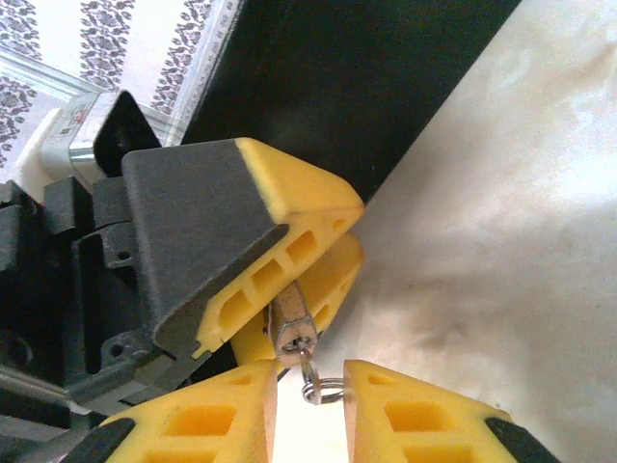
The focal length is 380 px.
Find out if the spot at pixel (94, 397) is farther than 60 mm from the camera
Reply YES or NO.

YES

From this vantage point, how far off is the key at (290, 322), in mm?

Approximately 103 mm.

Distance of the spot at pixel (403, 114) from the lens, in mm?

Maybe 153 mm.

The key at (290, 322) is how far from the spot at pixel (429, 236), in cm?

Roughly 6.4 cm.

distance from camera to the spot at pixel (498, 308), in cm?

Maybe 10.6 cm.

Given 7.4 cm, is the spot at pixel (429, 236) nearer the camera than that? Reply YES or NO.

NO

